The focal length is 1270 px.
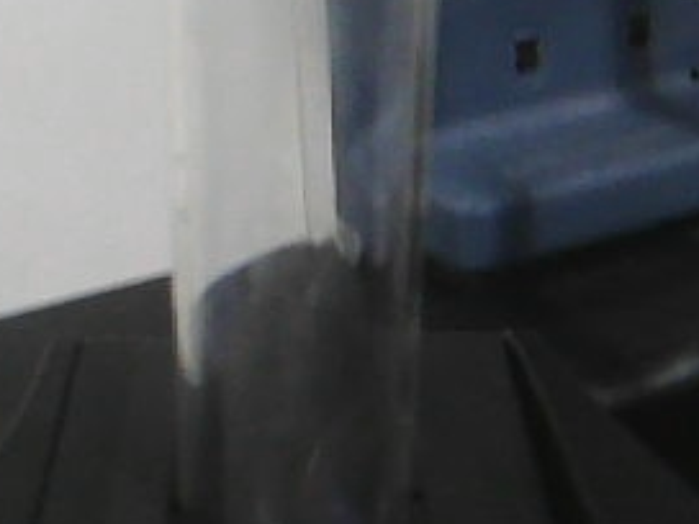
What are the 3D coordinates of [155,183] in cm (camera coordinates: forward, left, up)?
(65.3, 10.0, 4.0)

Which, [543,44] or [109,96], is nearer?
[109,96]

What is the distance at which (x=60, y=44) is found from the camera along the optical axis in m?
0.605

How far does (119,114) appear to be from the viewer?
2.063ft

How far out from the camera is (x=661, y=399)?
538mm

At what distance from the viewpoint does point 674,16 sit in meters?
0.697

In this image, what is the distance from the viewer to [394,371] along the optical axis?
97 mm

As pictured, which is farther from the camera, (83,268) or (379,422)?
(83,268)

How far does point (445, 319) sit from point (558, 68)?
0.169 m

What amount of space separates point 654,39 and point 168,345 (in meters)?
0.621

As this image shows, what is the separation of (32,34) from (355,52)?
0.540 metres

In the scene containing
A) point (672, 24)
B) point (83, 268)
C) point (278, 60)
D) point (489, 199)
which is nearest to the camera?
point (278, 60)

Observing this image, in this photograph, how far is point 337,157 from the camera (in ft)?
0.302

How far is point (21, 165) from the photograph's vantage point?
24.43 inches

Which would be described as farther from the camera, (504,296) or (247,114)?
(504,296)

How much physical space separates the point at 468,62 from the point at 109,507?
0.581 m

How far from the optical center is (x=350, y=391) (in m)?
0.095

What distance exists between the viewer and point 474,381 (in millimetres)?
110

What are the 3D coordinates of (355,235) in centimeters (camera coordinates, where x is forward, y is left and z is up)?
(9.4, 0.0, 0.2)

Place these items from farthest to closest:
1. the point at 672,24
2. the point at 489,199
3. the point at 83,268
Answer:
1. the point at 672,24
2. the point at 83,268
3. the point at 489,199

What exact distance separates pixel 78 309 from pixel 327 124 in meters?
0.569

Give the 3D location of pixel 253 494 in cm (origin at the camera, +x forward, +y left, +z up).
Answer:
(9.7, 0.7, -1.7)

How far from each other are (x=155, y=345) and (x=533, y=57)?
0.579 meters
